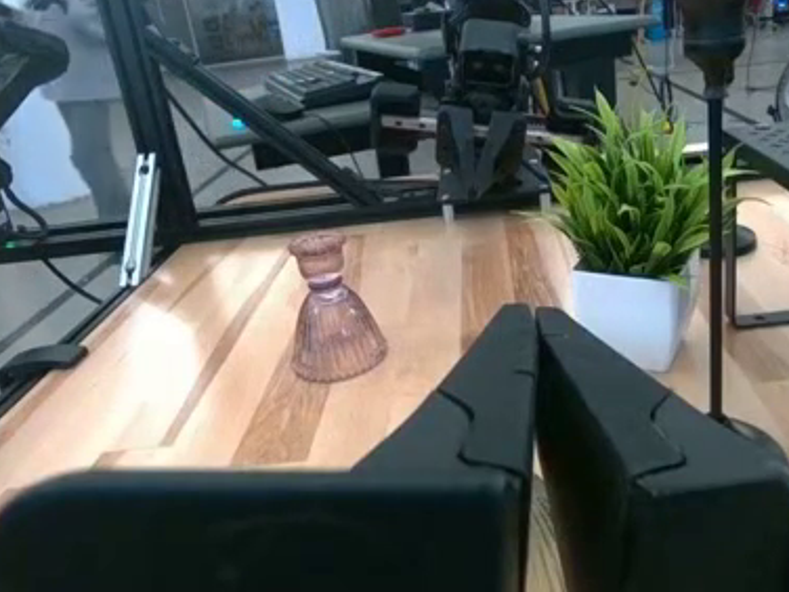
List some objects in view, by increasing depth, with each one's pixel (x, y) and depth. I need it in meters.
green potted plant: [636, 217]; 0.379 m
pink glass candle holder: [338, 339]; 0.455 m

